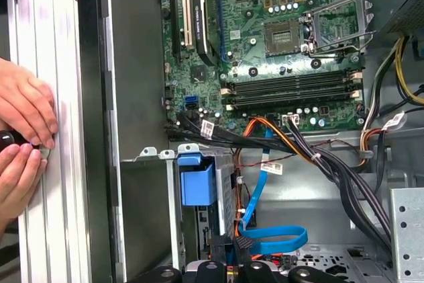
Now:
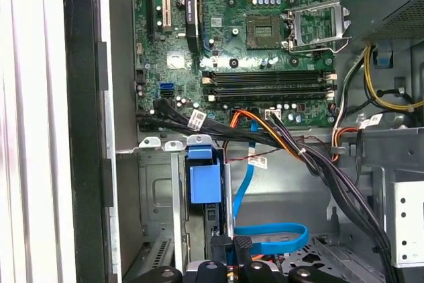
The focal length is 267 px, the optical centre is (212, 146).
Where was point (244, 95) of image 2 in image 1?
[262, 102]
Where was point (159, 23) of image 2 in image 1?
[182, 43]
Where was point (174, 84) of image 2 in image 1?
[198, 96]
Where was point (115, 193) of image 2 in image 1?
[120, 195]
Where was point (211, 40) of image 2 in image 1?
[229, 53]
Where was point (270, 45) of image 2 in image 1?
[289, 50]
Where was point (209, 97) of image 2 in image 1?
[227, 106]
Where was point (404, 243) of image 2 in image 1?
[406, 256]
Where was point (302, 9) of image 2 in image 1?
[321, 8]
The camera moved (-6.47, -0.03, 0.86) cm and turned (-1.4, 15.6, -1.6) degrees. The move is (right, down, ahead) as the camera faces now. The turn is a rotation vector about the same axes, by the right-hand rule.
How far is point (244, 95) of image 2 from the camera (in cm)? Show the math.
Same point in image 1: (262, 102)
Lens distortion: small
Without the rotation = (262, 102) rotated by (1.4, -15.6, 1.6) degrees = (190, 96)
Shift in x = 190 − 244 = -54 px
Pixels from centre = 190 − 212 = -22 px
Depth = (focal length × move right − pixels from centre × move ahead) ÷ shift = (267 × (-6.47) − (-22) × 0.86) ÷ (-54) = (-1727.49 − (-18.92)) ÷ (-54) = -1708.57 ÷ (-54) = 31.6 cm
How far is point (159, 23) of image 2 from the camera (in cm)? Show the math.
Same point in image 1: (182, 43)
Lens distortion: small
Without the rotation = (182, 43) rotated by (1.4, -15.6, 1.6) degrees = (107, 26)
Shift in x = 107 − 159 = -52 px
Pixels from centre = 107 − 212 = -105 px
Depth = (focal length × move right − pixels from centre × move ahead) ÷ shift = (267 × (-6.47) − (-105) × 0.86) ÷ (-52) = (-1727.49 − (-90.3)) ÷ (-52) = -1637.19 ÷ (-52) = 31.5 cm
